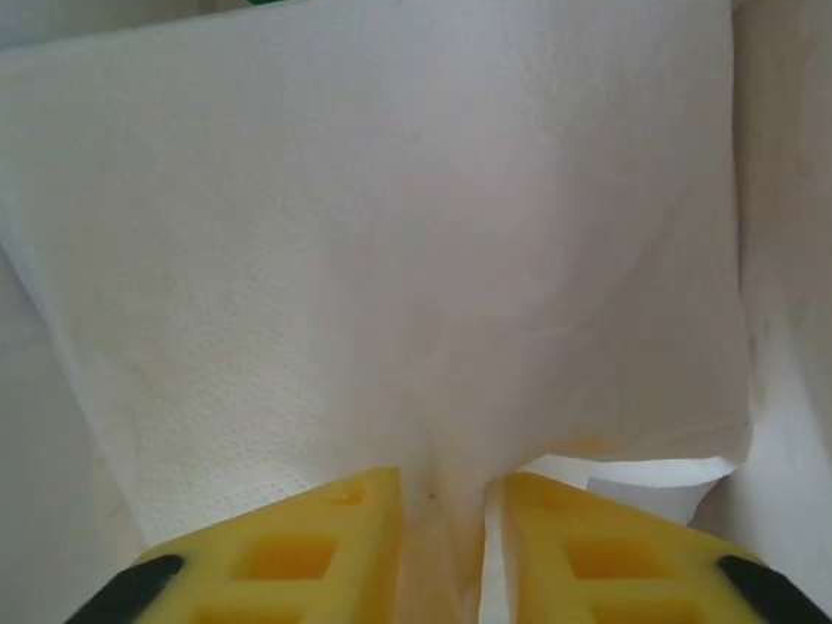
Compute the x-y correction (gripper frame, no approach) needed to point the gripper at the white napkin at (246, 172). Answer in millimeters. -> The gripper should go 32 millimeters left and 48 millimeters up.
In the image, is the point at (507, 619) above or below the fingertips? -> In the image, the point at (507, 619) is below the fingertips.
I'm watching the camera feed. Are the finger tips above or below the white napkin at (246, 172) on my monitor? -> In the picture, the finger tips are below the white napkin at (246, 172).
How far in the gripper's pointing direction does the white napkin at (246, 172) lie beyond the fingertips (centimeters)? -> 1.8 centimeters or so.
